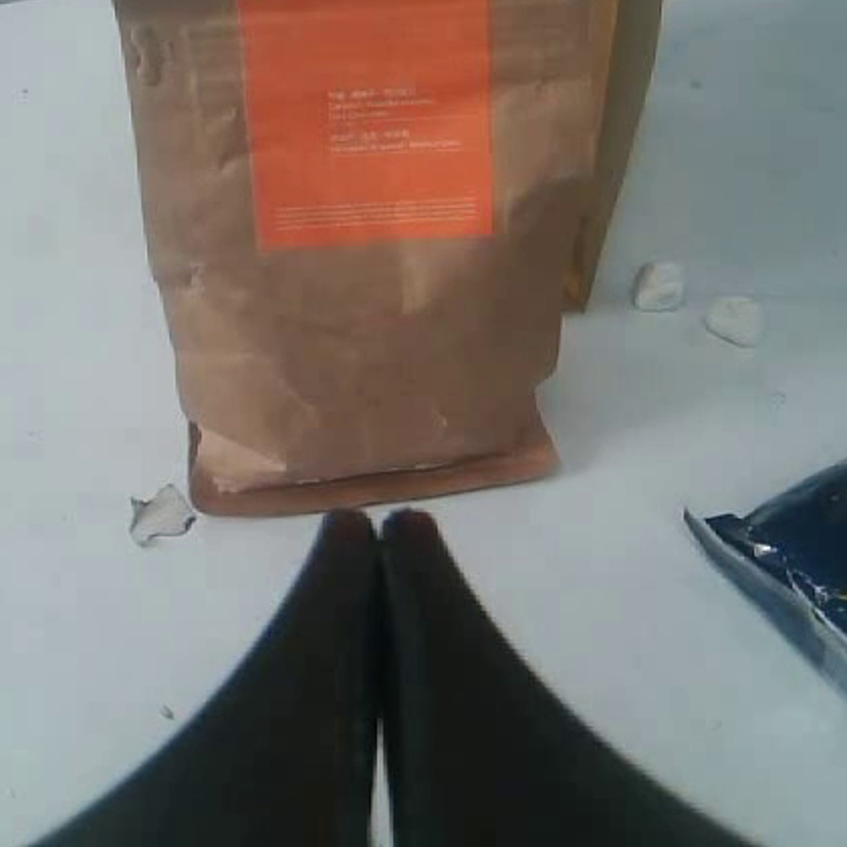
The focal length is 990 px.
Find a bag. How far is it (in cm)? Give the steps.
Pixel: (359, 89)
Edge pixels: (148, 234), (586, 180)
Span in pixels = √((586 - 148)² + (234 - 180)²) = 441 px
True span ≈ 11.6 cm
Distance = focal length · true span / span in pixels = 990 · 11.6 / 441 = 26.0 cm
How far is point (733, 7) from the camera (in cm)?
60.2
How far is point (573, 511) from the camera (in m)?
0.317
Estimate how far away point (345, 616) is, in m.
0.090
